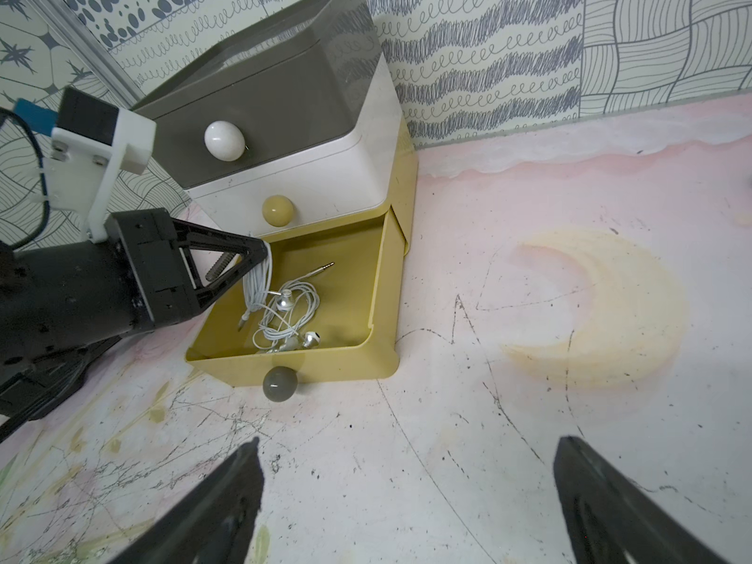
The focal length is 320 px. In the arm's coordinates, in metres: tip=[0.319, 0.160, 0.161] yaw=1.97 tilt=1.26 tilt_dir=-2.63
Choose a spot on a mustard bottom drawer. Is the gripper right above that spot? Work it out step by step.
Mustard bottom drawer: at (359, 285)
Going straight down, the gripper lands at: (483, 535)
Error right in the picture ≈ -0.102 m
Error up in the picture ≈ 0.213 m
Picture right, in the arm's axes = (cos(yaw), sin(yaw)) = (cos(1.97), sin(1.97)) = (-0.389, 0.921)
Picture up, in the arm's axes = (-sin(yaw), cos(yaw)) = (-0.921, -0.389)
Move = error right × picture right + error up × picture up = -0.102 × (-0.389, 0.921) + 0.213 × (-0.921, -0.389) = (-0.156, -0.177) m
Target = tip + move = (0.319, 0.160) + (-0.156, -0.177) = (0.163, -0.017) m
Length of the move = √((-0.156)² + (-0.177)²) = 0.236 m
Lined up (within 0.02 m)? 0.236 ≥ 0.02, so no
